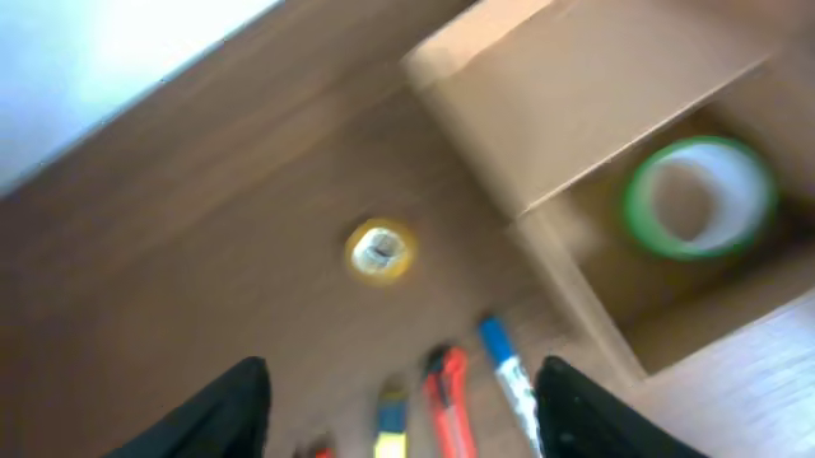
### What vertical jog, in the gripper's own frame, puts the fingertips in line with the container at (x=574, y=76)? Reply in plain English.
Viewed through the wrist-mounted camera, the container at (x=574, y=76) is displaced vertically from the gripper's boresight by 1.6in up.

### Which way, and how far, should the hand shift sideways to be centered on the container at (x=574, y=76)? Reply in plain English.
Lining my fingers up with the container at (x=574, y=76) takes a sideways move of 4.8in right.

### How distant is the yellow roll at (x=380, y=249) from the gripper fingertips? Reply in plain English.
The yellow roll at (x=380, y=249) is located 11.4in from the end effector's fingertips.

### i need the depth for the container at (x=574, y=76)
Reply in plain English.
Judging by eye, the container at (x=574, y=76) is 11.7in from the camera.

### Left/right offset of the green roll at (x=699, y=197) with respect to the end effector? Reply in plain English.
The TCP must translate sideways to align with the green roll at (x=699, y=197), by 9.9in right.

